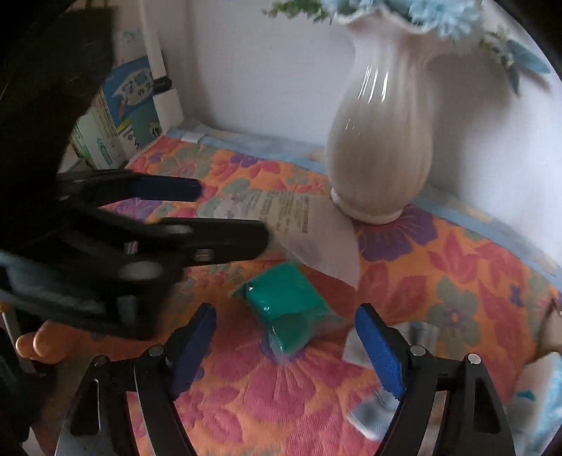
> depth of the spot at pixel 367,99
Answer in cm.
It's 10.9 centimeters away.
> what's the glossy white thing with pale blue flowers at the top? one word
vase
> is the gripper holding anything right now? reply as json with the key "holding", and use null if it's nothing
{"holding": null}
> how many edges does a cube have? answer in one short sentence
a cube has 12 edges.
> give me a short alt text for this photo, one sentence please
a black gripper reaches towards a shiny green wrapped item on a colourful floral tablecloth.
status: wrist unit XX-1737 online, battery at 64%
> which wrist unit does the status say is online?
unit XX-1737
